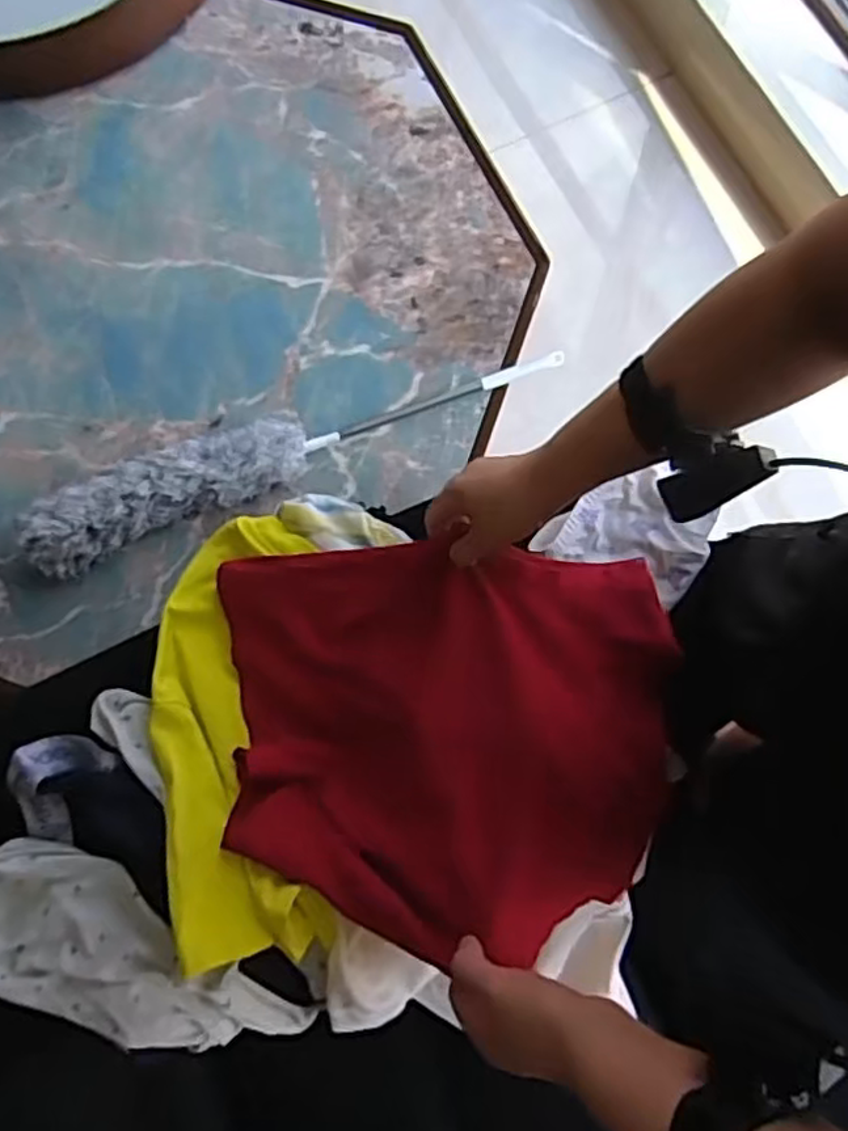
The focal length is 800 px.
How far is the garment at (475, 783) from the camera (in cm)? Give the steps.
Opposite edges: (236, 766), (670, 766)
Physical span ≈ 34.6 cm
Apparent span = 670 − 236 = 434 px
Distance = focal length × physical span ÷ apparent span = 800 × 34.6 ÷ 434 = 63.8 cm
